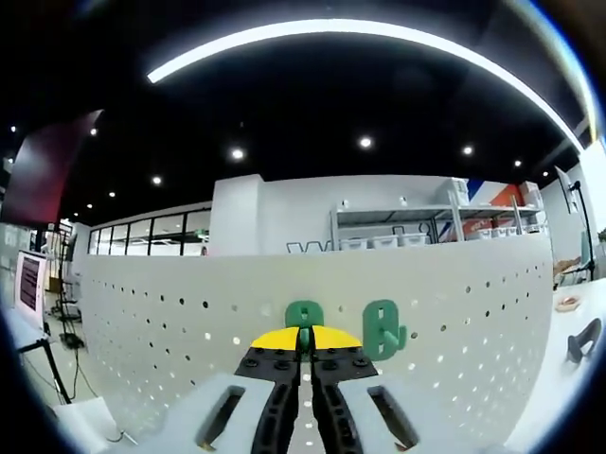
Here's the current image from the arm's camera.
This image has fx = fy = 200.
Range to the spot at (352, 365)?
Roughly 7.0 cm.
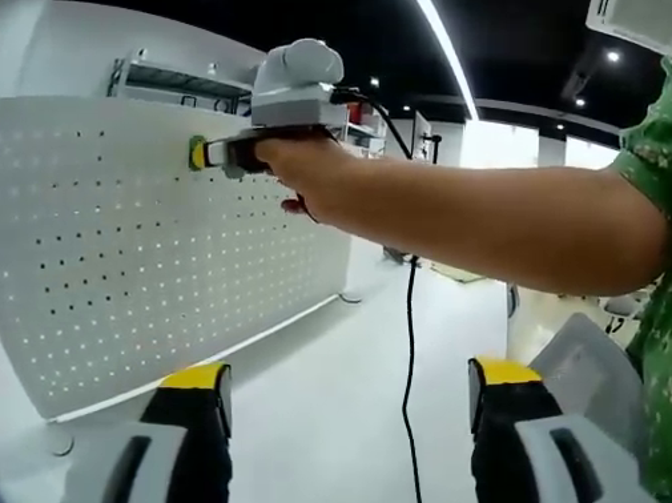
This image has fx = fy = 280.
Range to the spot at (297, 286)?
Roughly 55.8 cm.
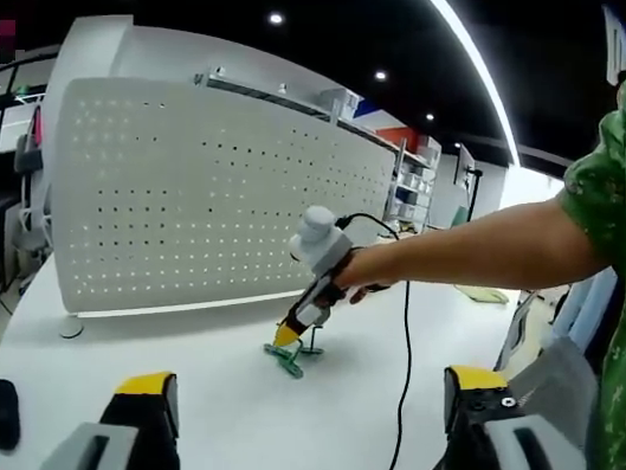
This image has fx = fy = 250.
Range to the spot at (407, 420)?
Roughly 24.0 cm.
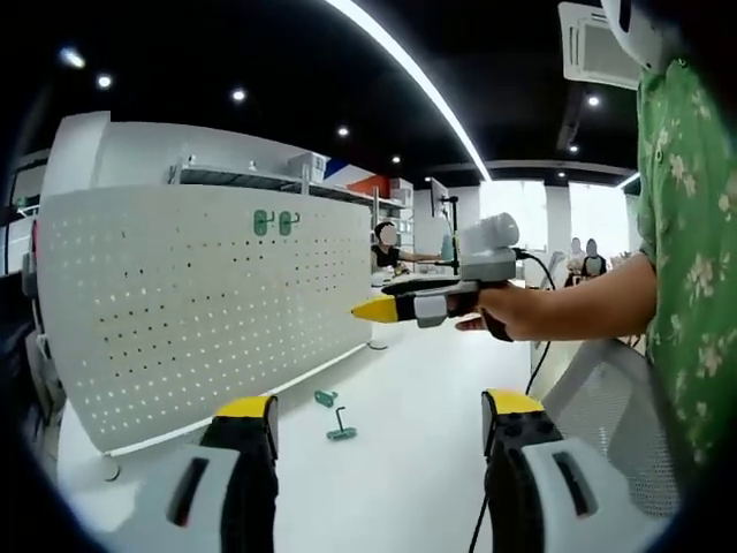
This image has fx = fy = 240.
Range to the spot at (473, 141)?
Roughly 333.0 cm.
